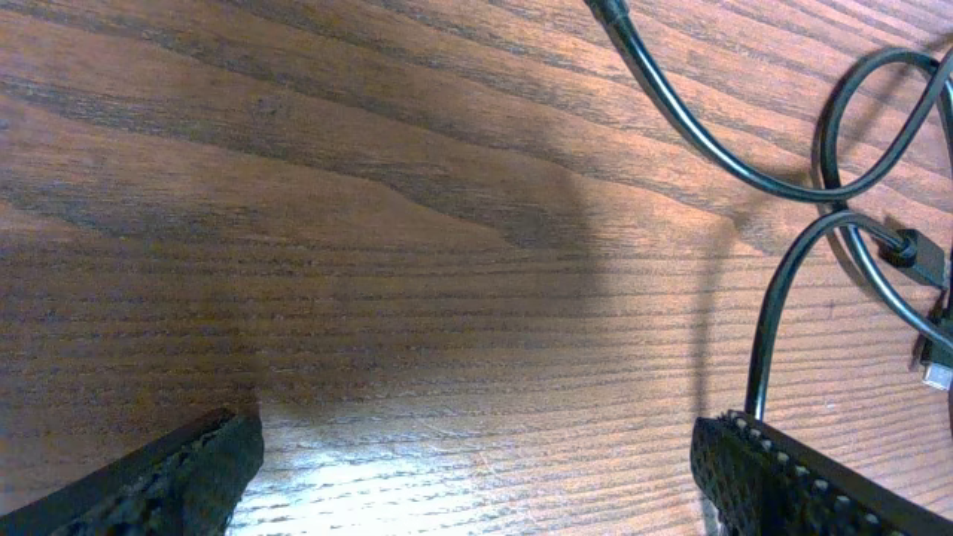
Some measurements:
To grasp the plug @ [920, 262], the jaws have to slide right.
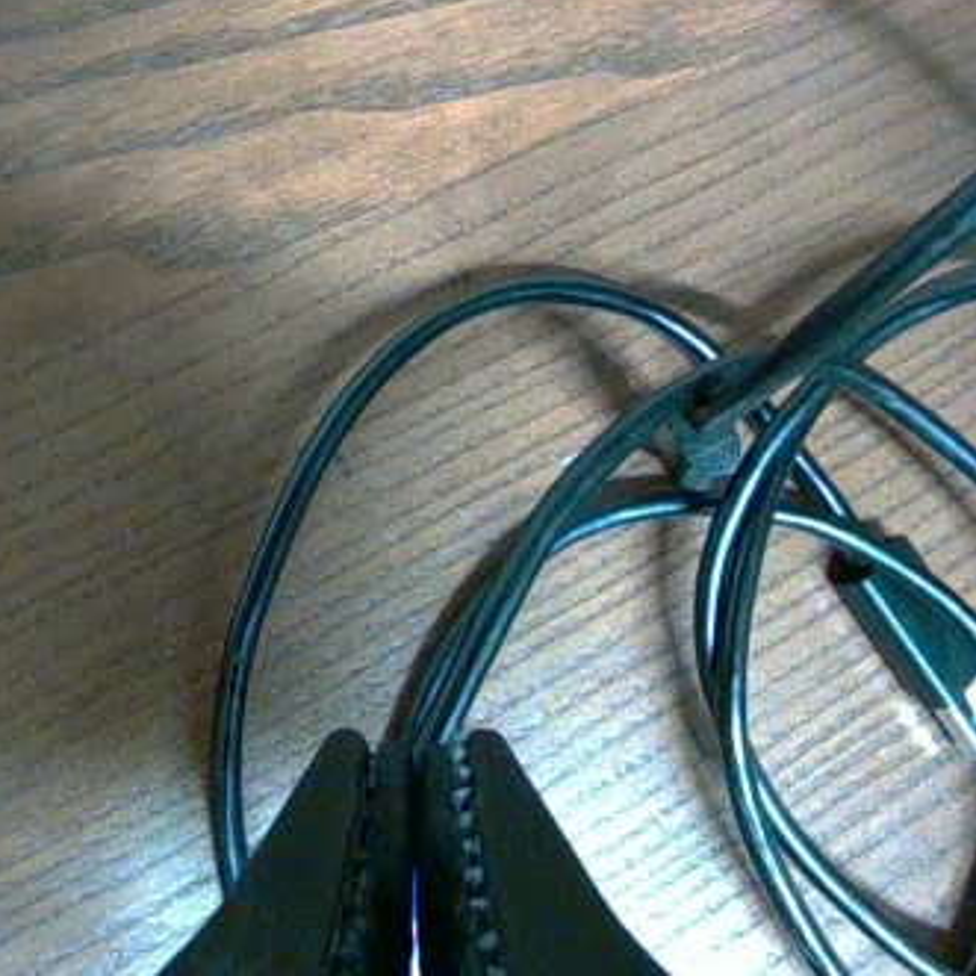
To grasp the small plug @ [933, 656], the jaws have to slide right.
